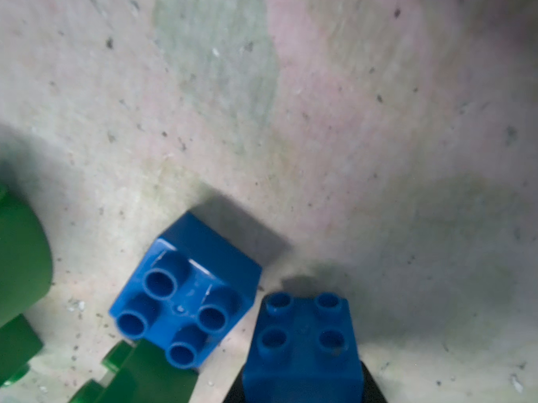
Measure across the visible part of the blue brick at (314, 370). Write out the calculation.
Real span ≈ 3.1 cm
Edges: (243, 370), (362, 370)
Apparent span = 362 - 243 = 119 px
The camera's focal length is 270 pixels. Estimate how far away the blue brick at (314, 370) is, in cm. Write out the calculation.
Distance = focal length × real span / apparent span = 270 × 3.1 / 119 = 7.0 cm
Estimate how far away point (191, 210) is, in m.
0.09
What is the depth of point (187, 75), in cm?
7.3
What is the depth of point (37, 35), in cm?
7.0
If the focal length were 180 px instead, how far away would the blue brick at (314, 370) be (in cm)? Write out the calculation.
Distance = focal length × real span / apparent span = 180 × 3.1 / 119 = 4.7 cm
